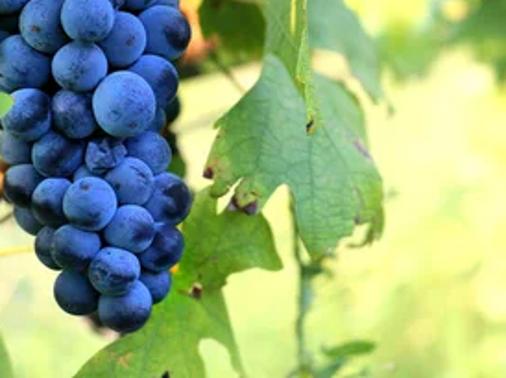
Q1. How much distance separates the camera from the blue grape at column 124, row 104? Report lengths in inches.
A1. I'd estimate 15.5 inches.

Q2. Estimate the camera's range to the green leaf at column 300, row 157. Report lengths in inches.
A2. 17.3 inches.

Q3. Find the depth of the grape bunch hanging at column 84, row 50. Report lengths in inches.
A3. The grape bunch hanging at column 84, row 50 sits about 15.7 inches away.

Q4. Estimate the distance from the camera to the surface at column 152, row 28. Report lengths in inches.
A4. I'd say 16.3 inches.

Q5. How far does the surface at column 98, row 144 lie from the point of view of this shot? Report lengths in inches.
A5. It's about 15.7 inches away.

Q6. Give me the range from the camera to the surface at column 4, row 58. Report lengths in inches.
A6. 15.8 inches or so.

Q7. What's the z-distance of the surface at column 128, row 118 from the camera? Report lengths in inches.
A7. Roughly 15.6 inches from the viewpoint.

